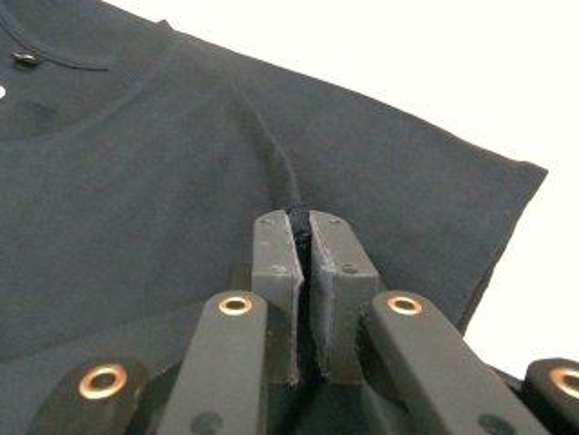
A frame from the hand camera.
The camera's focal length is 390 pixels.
1. Given the surface at (462, 278) and the T-shirt at (104, 209), return the one closer to the camera.
the surface at (462, 278)
2. What's the camera depth reading for the surface at (78, 287)? No need to be exact. Write numbers in words.
six inches
3. Less than 4 inches between the lens and the surface at (120, 310)? Yes or no?
no
